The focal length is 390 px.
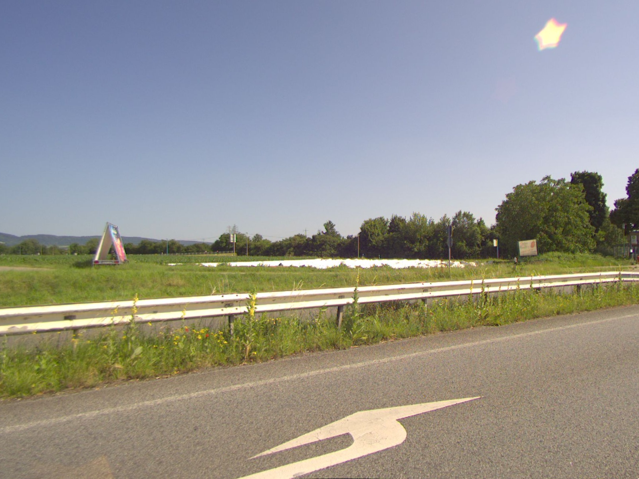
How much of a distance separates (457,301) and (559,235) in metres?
42.0

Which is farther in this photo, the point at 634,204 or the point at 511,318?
the point at 634,204

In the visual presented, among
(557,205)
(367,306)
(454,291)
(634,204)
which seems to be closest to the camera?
(367,306)

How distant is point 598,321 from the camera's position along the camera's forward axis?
23.8ft

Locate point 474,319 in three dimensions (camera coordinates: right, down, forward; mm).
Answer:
(2984, 1485, 7345)

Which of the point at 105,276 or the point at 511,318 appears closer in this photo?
the point at 511,318

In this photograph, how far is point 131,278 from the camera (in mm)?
17707

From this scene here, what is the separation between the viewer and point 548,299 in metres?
8.73

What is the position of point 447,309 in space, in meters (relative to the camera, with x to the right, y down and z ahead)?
(2.51, 1.32, 7.58)

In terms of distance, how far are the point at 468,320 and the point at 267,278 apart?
13.2 metres

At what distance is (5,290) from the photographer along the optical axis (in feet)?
50.4

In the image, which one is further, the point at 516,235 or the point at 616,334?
the point at 516,235

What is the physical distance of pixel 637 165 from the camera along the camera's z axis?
183ft

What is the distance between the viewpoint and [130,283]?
56.3ft

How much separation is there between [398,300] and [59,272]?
15.3 meters

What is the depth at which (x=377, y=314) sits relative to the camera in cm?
738

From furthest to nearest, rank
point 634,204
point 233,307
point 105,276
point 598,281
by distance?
point 634,204 → point 105,276 → point 598,281 → point 233,307

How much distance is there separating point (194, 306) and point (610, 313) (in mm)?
8282

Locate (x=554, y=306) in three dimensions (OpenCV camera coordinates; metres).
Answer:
(5.37, 1.47, 8.60)

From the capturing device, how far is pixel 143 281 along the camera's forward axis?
17511mm

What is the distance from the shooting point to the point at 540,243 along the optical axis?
43613mm

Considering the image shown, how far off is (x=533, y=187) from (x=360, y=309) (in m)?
49.6

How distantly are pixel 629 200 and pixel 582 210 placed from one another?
51.4ft
